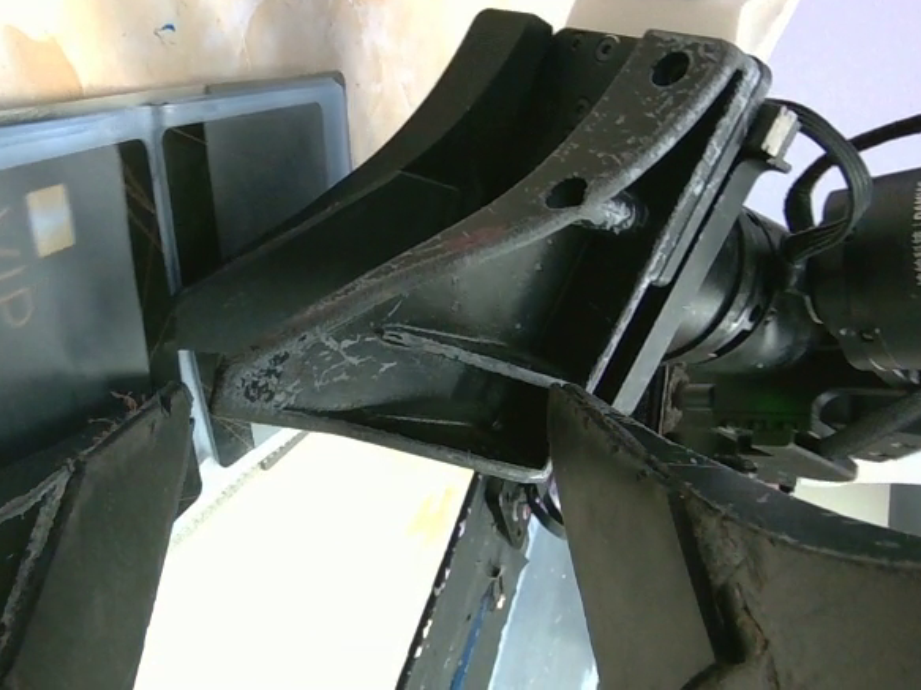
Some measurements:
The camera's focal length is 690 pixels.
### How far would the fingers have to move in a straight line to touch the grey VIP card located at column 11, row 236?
It measures 7.6 centimeters.

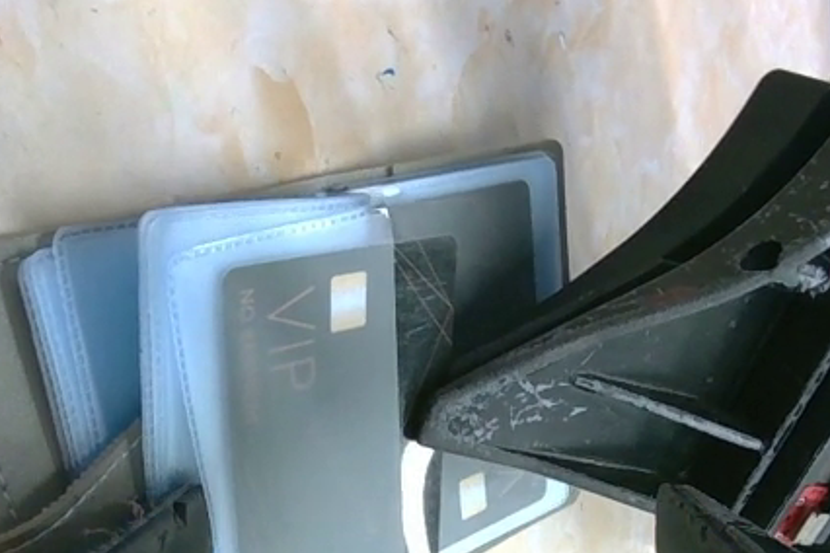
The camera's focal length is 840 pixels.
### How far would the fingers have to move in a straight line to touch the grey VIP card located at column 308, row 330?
It measures 3.8 centimeters.

